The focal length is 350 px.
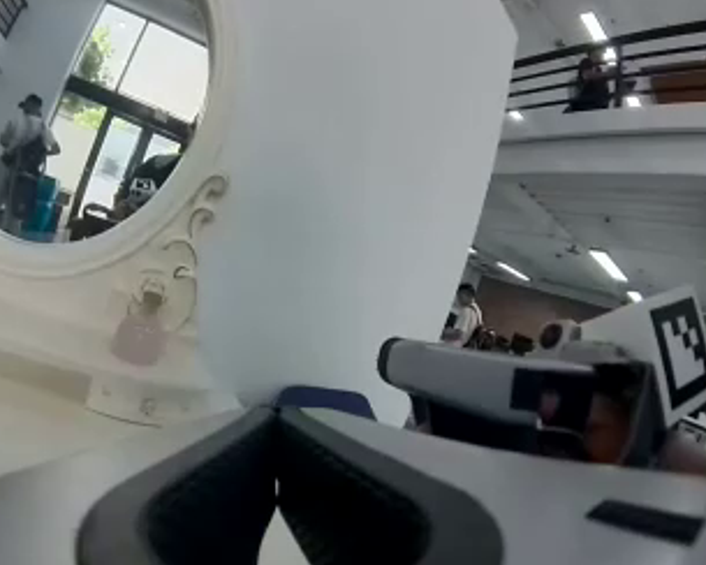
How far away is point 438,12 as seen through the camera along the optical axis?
30.71 inches

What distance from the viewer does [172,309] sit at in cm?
55.0

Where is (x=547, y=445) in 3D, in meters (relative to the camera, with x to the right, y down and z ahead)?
(0.095, 0.078, 0.161)

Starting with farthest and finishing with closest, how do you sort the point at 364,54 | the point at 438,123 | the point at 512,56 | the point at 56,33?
the point at 512,56
the point at 438,123
the point at 364,54
the point at 56,33

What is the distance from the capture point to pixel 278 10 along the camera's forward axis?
543 mm

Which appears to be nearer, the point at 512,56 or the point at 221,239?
the point at 221,239

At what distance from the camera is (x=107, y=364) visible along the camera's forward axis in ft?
1.40

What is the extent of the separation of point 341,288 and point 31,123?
2.255 ft

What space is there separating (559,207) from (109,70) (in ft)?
14.53

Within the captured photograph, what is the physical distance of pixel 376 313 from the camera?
865 millimetres

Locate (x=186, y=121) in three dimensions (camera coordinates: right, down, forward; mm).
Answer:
(-272, -271, 500)

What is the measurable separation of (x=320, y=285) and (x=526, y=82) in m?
3.62

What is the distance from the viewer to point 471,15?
857 mm

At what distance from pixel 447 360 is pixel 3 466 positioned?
449 millimetres

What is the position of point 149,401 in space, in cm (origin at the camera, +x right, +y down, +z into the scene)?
(-29.3, 18.8, 45.5)

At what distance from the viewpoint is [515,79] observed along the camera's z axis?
3.24m

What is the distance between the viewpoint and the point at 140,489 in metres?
0.06

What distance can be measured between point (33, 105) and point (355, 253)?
69.3 cm

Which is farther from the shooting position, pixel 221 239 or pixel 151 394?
pixel 221 239

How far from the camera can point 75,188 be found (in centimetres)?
43.4

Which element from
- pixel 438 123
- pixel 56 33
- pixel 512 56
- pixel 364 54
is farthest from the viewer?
pixel 512 56

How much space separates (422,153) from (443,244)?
24.9 centimetres

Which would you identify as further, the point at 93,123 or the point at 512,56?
the point at 512,56
